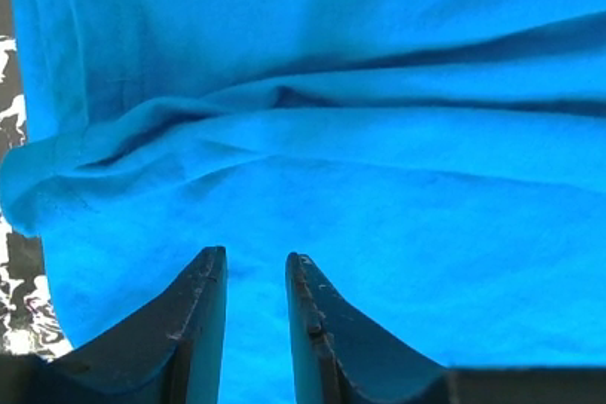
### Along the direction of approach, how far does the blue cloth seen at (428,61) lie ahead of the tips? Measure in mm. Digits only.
51

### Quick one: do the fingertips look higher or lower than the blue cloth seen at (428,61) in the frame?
lower

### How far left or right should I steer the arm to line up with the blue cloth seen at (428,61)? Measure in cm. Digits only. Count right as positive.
4.8

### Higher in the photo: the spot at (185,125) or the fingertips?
the spot at (185,125)

